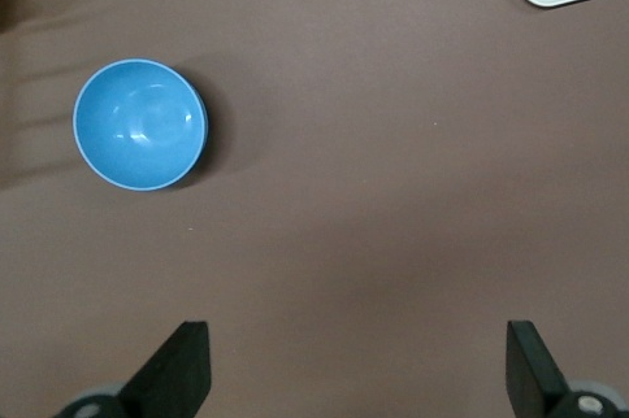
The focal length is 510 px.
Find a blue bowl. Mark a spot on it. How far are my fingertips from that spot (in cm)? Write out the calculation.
Where the fingertips would meet: pixel (359, 332), depth ≈ 16.4 cm
Blue bowl: pixel (141, 122), depth ≈ 55.0 cm
Ahead = object depth − fingertip depth = 55.0 − 16.4 = 38.6 cm
Right of the fingertips ≈ -26.4 cm
Down from the fingertips ≈ -8.4 cm
Straight-line distance = √(ahead² + right² + down²) = √(38.6² + (-26.4)² + (-8.4)²) = 47.5 cm
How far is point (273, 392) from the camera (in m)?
0.591
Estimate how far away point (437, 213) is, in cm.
56.9
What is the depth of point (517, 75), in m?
0.555
